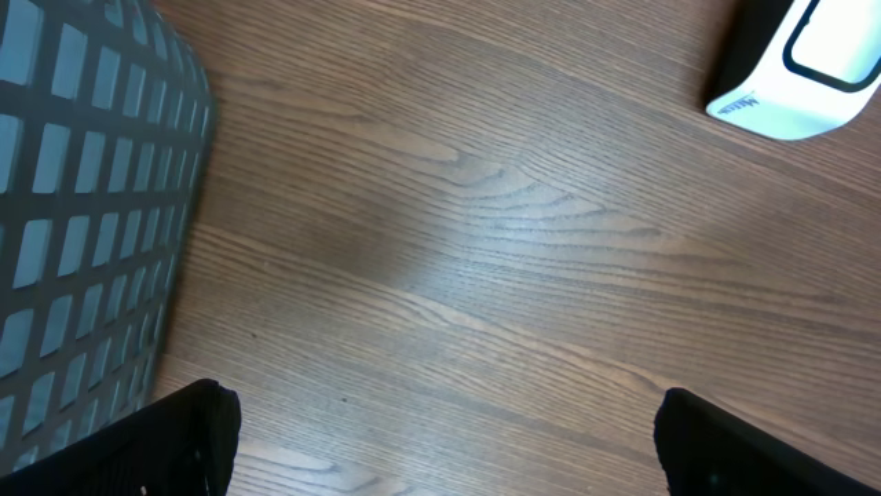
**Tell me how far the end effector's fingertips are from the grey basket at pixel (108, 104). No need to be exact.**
~19 cm

